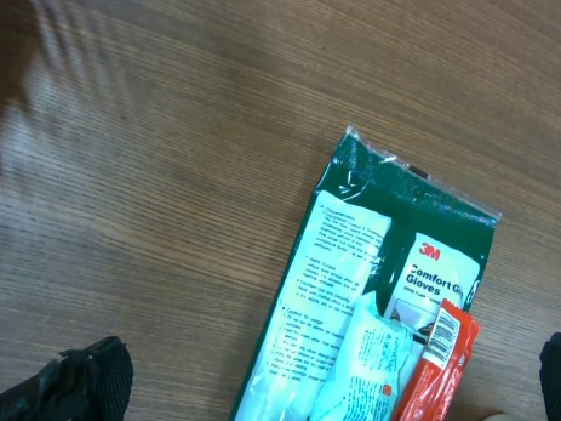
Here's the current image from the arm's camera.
> How far is the red tube pack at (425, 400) from the end effector fingertips, in metres? Round it. Digits only.
0.15
